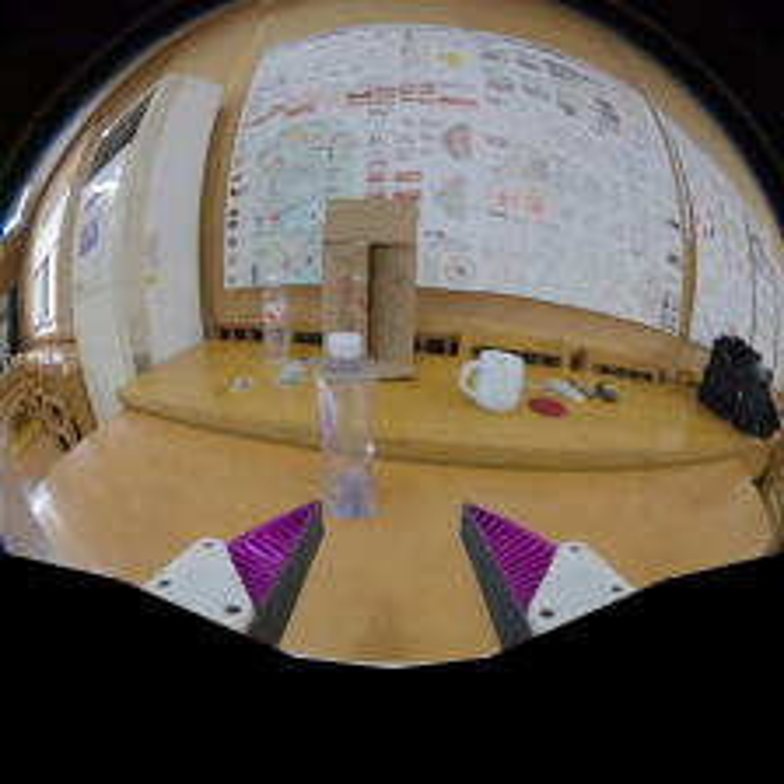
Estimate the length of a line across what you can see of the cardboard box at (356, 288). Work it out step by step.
Actual size: about 21.5 cm
Edge pixels: (323, 288), (414, 288)
Size in the image = 414 - 323 = 91 px
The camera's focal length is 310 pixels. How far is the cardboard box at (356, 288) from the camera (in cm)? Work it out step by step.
Distance from the camera = focal length * actual size / size in the image = 310 * 21.5 / 91 = 73.2 cm
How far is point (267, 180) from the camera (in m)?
0.758
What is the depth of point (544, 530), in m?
0.348
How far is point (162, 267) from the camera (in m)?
0.674
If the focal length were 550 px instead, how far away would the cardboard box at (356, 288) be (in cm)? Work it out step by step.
Distance from the camera = focal length * actual size / size in the image = 550 * 21.5 / 91 = 129.9 cm
